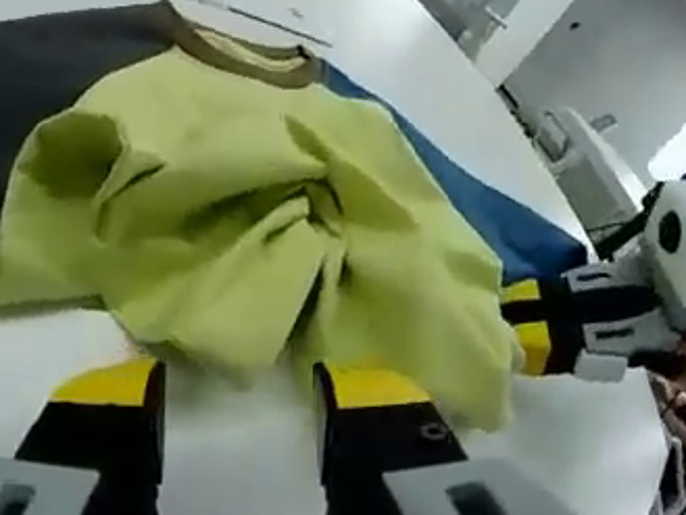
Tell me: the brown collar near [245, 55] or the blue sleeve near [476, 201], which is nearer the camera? The brown collar
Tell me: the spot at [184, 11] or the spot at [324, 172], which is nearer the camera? The spot at [324, 172]
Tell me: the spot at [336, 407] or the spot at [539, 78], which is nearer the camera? The spot at [336, 407]
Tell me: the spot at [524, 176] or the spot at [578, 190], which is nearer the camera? The spot at [524, 176]
